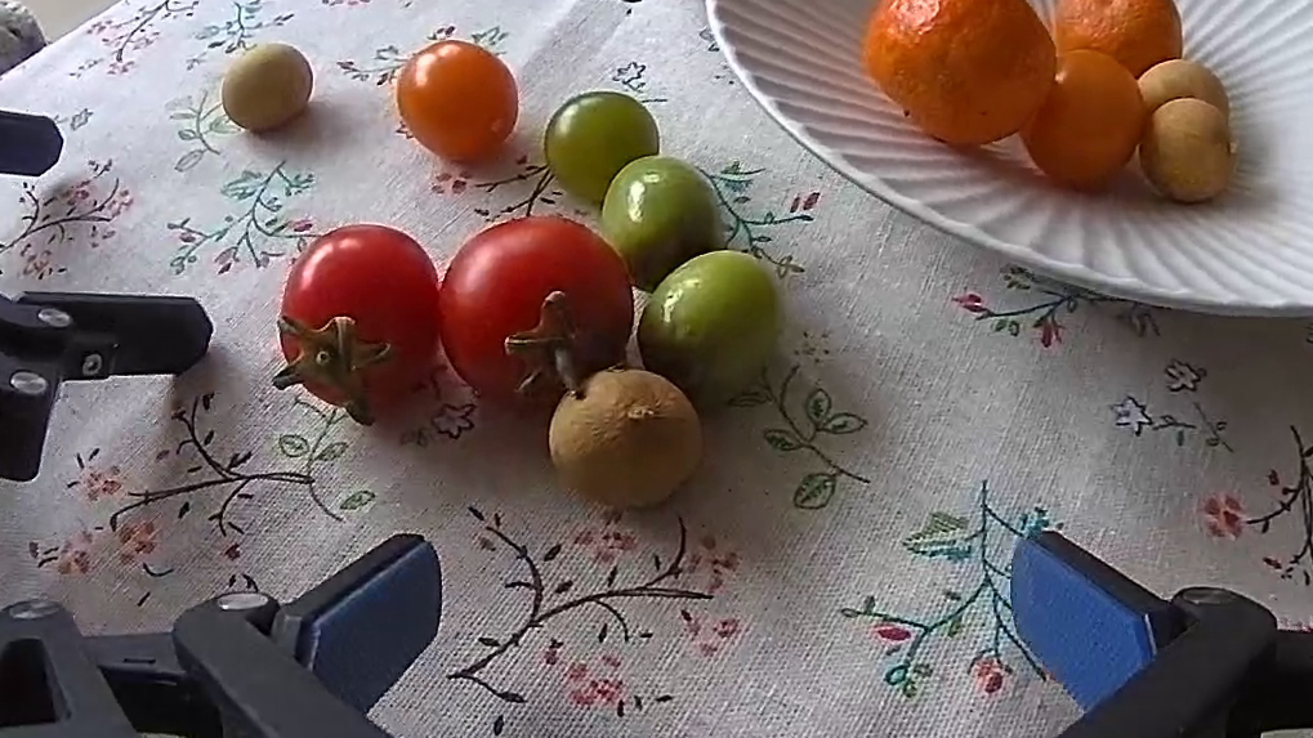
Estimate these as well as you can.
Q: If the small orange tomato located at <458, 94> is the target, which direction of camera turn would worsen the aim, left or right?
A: Right
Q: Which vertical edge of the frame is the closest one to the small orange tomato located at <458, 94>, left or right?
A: Left
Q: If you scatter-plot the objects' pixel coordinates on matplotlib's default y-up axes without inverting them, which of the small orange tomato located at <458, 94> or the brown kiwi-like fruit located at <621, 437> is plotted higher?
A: The brown kiwi-like fruit
